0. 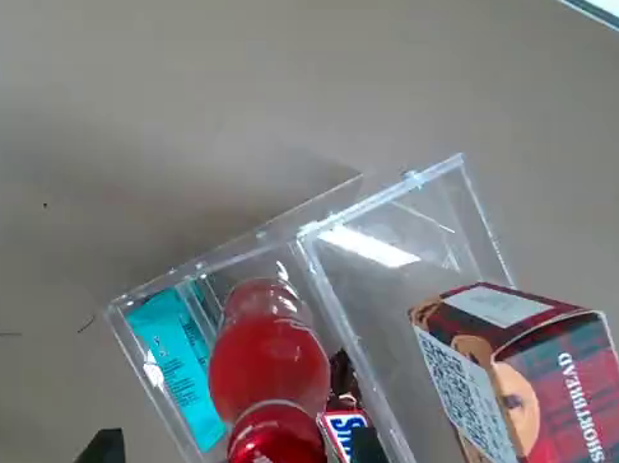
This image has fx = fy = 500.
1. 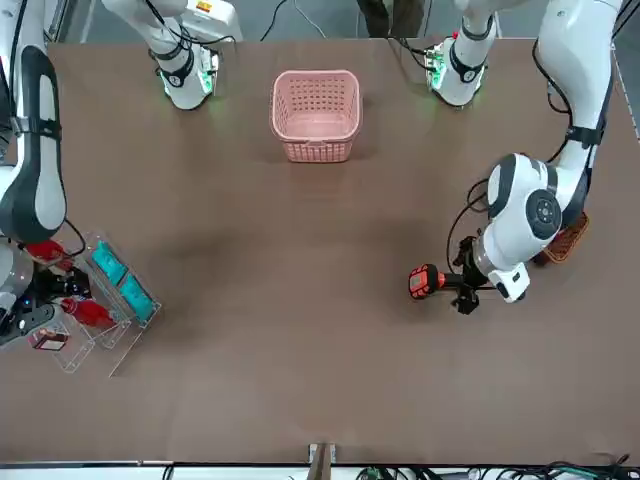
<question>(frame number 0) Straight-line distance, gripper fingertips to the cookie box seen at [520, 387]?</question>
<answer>92 mm</answer>
